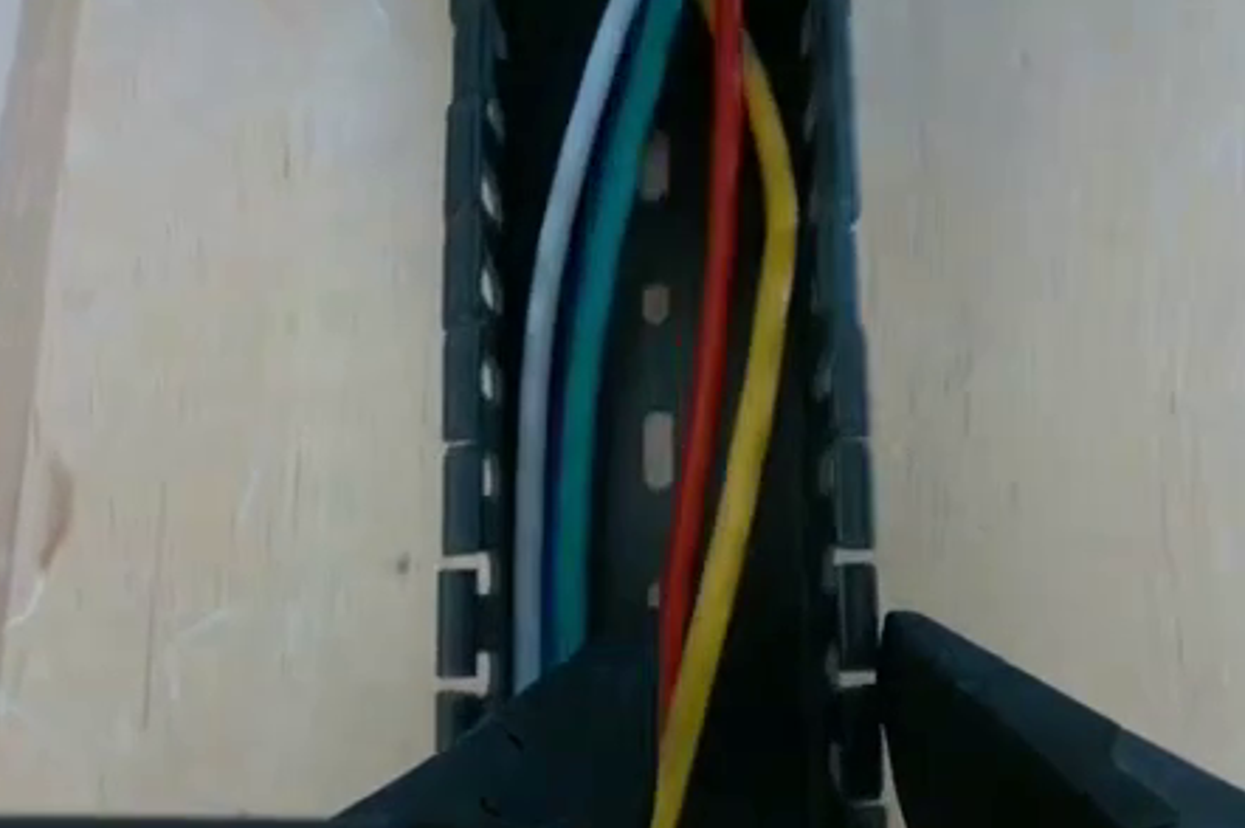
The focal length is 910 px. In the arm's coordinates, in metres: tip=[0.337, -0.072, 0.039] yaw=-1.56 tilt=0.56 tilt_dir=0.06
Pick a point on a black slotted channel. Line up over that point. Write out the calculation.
Black slotted channel: at (466, 409)
Going straight down, the gripper lands at: (763, 668)
Offset right in the picture: about -0.045 m
Offset up in the picture: about 0.037 m
Picture right, in the arm's axes = (cos(yaw), sin(yaw)) = (cos(-1.56), sin(-1.56)) = (0.011, -1.000)
Picture up, in the arm's axes = (-sin(yaw), cos(yaw)) = (1.000, 0.011)
Move = offset right * picture right + offset up * picture up = -0.045 * (0.011, -1.000) + 0.037 * (1.000, 0.011) = (0.037, 0.045) m
New position = tip + move = (0.337, -0.072) + (0.037, 0.045) = (0.374, -0.027) m
Length of the move = sqrt(0.037^2 + 0.045^2) = 0.058 m
Lined up already (within 0.02 m)? 0.058 >= 0.02, so no
